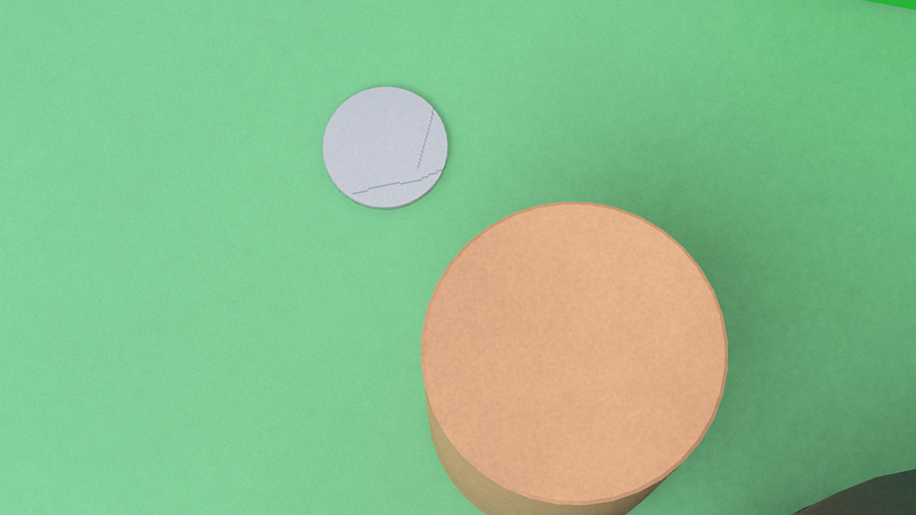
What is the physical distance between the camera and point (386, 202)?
392mm

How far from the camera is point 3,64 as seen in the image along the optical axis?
1.313 feet

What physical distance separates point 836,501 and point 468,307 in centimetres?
9.0

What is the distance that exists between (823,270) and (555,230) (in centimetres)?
9.0

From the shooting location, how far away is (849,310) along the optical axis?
1.278 feet

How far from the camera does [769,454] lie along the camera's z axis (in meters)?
0.38

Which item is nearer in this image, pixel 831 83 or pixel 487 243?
pixel 487 243

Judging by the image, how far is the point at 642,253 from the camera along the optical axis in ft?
1.05

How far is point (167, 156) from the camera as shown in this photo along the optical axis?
15.60 inches

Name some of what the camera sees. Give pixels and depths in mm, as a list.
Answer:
- coin (385, 148): 394 mm

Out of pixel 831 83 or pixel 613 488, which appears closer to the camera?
pixel 613 488

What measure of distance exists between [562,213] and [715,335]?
0.03 meters

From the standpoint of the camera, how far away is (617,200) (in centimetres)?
39.4

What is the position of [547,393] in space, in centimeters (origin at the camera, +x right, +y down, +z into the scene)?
(1.4, 2.1, 31.5)

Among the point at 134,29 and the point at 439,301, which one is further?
the point at 134,29

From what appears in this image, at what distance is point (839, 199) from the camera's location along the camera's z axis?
394 millimetres

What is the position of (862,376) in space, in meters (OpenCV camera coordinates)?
(0.078, 0.023, 0.387)

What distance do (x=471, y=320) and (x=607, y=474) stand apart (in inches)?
1.28
